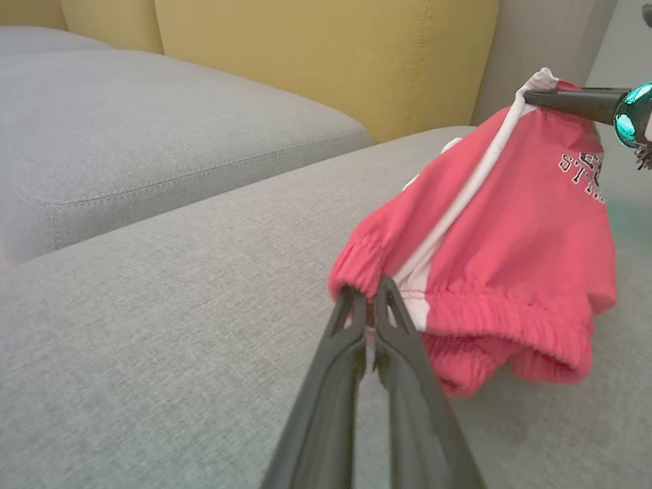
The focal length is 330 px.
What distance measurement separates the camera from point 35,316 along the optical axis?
181 millimetres

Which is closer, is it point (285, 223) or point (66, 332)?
point (66, 332)

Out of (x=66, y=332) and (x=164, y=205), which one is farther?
(x=164, y=205)

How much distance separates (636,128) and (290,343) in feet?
0.887

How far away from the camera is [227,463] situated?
11.6 cm

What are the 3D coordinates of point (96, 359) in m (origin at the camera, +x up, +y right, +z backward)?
(-0.051, -0.101, -0.154)

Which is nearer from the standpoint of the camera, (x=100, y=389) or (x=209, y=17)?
(x=100, y=389)

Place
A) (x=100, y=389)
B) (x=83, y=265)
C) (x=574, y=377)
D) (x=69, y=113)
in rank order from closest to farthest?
(x=574, y=377)
(x=100, y=389)
(x=83, y=265)
(x=69, y=113)

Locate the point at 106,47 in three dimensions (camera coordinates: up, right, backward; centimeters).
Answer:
(76.1, -84.1, -138.2)

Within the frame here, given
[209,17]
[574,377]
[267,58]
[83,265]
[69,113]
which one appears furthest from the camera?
[209,17]

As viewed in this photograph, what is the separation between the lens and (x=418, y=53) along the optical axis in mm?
607

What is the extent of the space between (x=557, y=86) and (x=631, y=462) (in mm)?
280

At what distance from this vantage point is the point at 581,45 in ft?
2.108

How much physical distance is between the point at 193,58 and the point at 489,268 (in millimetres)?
1304

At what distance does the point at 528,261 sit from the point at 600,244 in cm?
6.8

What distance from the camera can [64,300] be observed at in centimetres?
19.1

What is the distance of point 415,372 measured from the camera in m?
0.067

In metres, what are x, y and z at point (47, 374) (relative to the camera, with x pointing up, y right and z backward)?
(-0.056, -0.118, -0.149)

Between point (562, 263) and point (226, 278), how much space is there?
177 millimetres

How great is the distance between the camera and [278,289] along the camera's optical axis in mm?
188

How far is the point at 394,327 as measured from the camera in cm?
8.3

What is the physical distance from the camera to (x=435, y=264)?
12.2 cm

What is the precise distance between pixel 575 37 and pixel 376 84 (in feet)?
1.427
